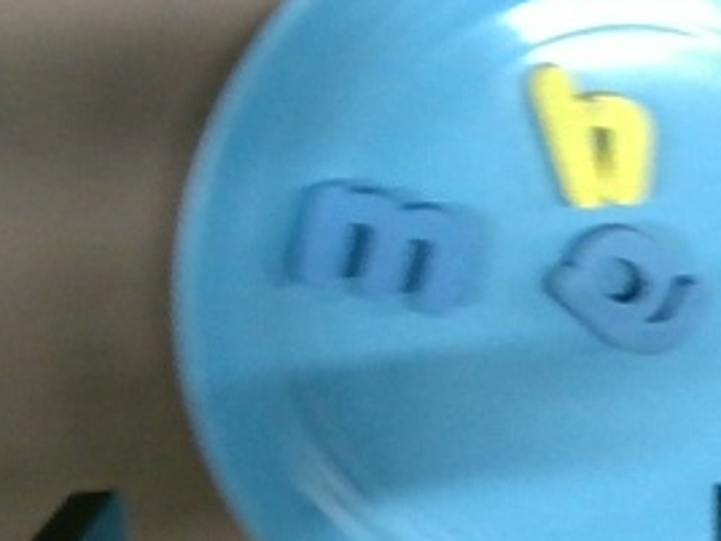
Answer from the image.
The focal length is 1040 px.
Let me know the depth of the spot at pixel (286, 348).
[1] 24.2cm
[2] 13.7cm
[1]

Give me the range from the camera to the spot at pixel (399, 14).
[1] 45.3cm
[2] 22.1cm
[2]

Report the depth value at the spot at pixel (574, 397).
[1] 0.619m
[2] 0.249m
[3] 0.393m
[2]

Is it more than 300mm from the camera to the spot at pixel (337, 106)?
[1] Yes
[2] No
[2]

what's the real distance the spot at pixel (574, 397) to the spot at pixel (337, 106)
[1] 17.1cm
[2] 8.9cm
[2]

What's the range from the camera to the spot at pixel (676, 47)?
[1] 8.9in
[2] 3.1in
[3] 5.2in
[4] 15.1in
[1]

